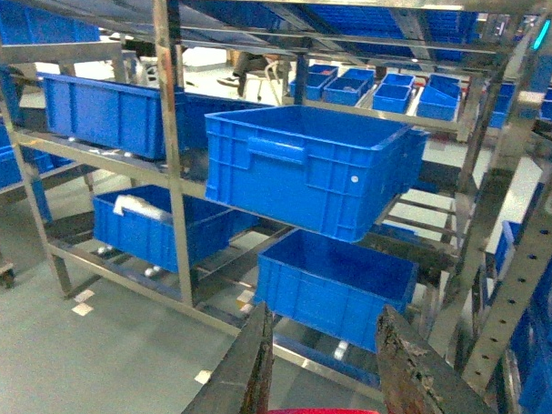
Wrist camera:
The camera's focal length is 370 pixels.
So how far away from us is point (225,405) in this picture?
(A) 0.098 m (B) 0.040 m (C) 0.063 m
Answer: C
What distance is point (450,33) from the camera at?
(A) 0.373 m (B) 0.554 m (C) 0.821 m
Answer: C
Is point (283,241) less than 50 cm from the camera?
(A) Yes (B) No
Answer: B
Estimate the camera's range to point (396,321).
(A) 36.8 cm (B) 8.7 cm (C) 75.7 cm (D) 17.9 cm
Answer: B
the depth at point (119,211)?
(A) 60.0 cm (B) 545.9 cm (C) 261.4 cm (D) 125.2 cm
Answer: D
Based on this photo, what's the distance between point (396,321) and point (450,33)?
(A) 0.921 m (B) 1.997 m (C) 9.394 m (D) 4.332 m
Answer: A
